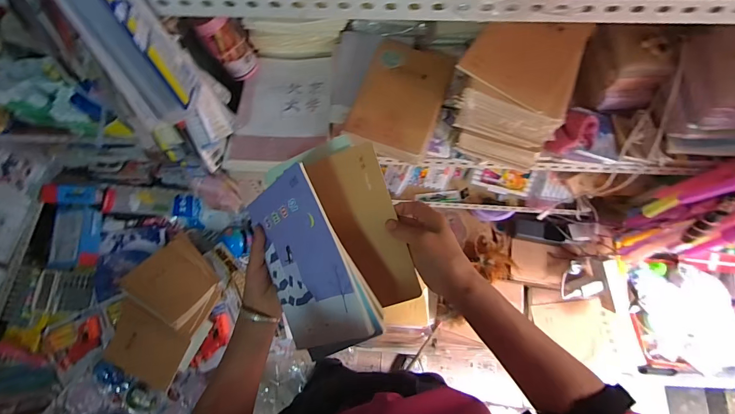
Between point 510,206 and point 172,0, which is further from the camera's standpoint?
point 510,206

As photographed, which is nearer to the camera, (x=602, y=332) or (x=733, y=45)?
(x=733, y=45)

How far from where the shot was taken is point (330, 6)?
401mm

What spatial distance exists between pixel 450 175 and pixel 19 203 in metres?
1.20

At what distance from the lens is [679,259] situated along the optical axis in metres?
1.22

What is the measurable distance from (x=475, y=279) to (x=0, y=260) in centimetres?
127.4

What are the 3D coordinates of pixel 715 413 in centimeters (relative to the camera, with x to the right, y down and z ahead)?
(137.6, 82.2, 154.3)

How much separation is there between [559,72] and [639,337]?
0.95 m

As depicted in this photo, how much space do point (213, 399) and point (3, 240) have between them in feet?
3.32

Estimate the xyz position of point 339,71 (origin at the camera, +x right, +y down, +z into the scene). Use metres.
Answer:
(-0.057, -0.260, 0.713)

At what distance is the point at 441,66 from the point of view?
0.69 metres

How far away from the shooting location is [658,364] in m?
1.15

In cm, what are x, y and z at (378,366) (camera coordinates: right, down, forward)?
(3.7, 58.1, 134.0)

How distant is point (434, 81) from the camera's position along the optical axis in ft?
2.22

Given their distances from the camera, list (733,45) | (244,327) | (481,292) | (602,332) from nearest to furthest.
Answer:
(481,292)
(244,327)
(733,45)
(602,332)

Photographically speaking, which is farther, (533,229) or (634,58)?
(533,229)

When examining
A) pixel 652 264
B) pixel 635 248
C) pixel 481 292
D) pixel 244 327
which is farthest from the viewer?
pixel 652 264

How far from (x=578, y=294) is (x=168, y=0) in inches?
43.07

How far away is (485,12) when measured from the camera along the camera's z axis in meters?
0.38

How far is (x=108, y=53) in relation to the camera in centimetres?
38.0

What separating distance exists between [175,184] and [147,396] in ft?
1.94

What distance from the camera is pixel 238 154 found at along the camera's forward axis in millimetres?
676

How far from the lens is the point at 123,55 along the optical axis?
1.273ft
